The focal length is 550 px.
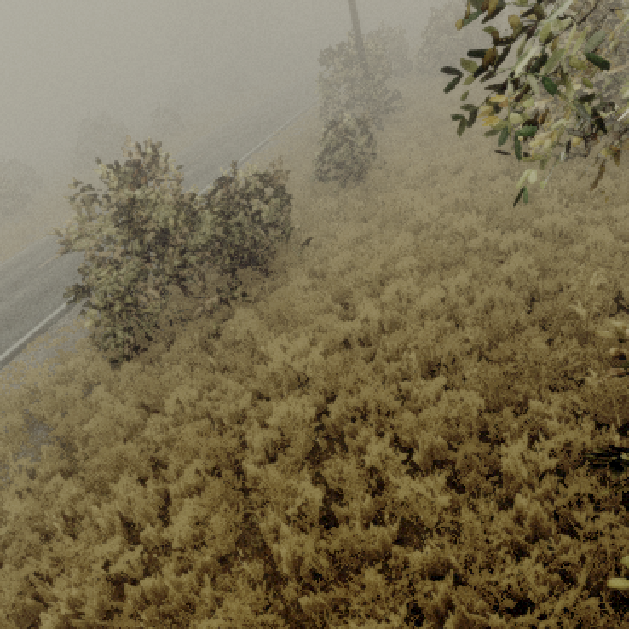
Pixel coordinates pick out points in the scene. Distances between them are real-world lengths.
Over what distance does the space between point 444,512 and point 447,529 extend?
0.17m

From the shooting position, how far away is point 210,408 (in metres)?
7.91

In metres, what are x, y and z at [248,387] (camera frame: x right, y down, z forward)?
(-1.05, 1.15, 8.37)

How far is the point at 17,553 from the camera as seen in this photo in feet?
21.8

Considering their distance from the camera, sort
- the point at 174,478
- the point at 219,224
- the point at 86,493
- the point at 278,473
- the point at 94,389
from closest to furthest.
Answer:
the point at 278,473 < the point at 174,478 < the point at 86,493 < the point at 94,389 < the point at 219,224

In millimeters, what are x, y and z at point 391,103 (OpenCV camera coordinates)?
(3168, -8898, 23780)

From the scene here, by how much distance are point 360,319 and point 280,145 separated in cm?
1855

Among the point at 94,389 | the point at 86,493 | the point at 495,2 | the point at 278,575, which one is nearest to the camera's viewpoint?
the point at 495,2

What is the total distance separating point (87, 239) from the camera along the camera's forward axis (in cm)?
961

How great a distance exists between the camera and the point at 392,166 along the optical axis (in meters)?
15.8

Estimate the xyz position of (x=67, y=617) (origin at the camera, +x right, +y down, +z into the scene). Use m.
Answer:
(-2.66, 3.27, 5.56)

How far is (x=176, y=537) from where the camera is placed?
5.81 m

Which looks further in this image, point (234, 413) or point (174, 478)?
point (234, 413)

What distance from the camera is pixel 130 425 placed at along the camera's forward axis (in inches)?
331

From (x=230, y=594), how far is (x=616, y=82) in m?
12.7

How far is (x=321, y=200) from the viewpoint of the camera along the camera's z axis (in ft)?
50.3

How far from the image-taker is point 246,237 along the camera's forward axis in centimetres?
1160

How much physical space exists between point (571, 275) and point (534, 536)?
4452 millimetres

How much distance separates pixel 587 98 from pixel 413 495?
12.4ft

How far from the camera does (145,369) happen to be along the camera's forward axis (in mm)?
9695

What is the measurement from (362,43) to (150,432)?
61.5 feet

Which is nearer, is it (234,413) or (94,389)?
(234,413)

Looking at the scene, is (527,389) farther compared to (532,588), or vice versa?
(527,389)
